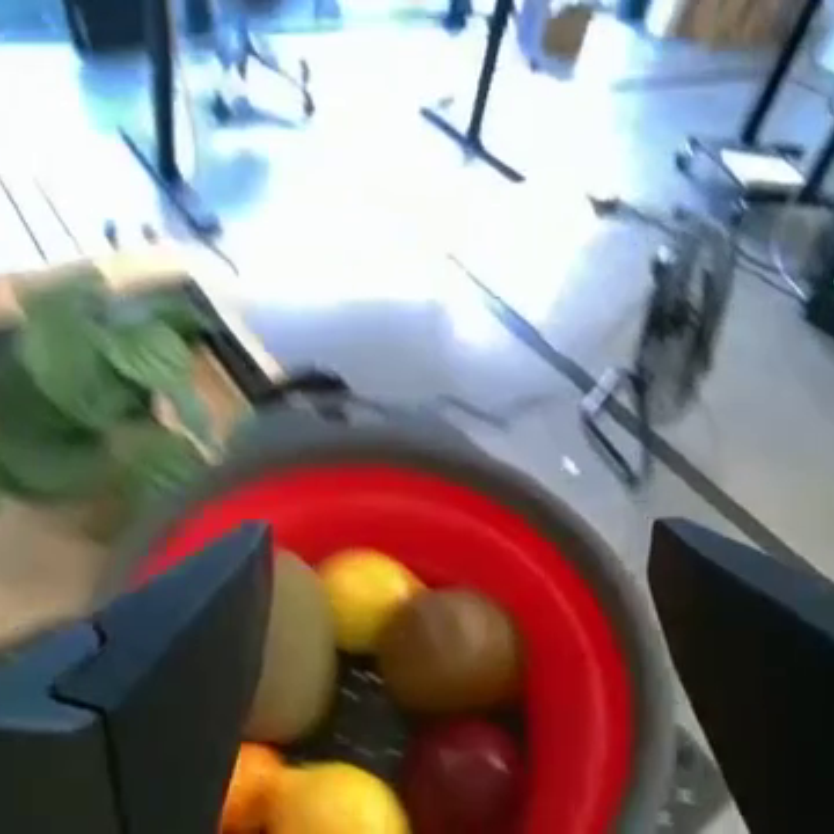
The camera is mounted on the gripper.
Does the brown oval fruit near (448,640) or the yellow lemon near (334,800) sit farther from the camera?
The brown oval fruit
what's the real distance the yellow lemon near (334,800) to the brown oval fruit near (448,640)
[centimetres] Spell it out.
Seven centimetres
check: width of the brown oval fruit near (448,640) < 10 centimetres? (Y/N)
Y
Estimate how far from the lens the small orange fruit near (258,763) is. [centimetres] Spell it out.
Twenty-five centimetres
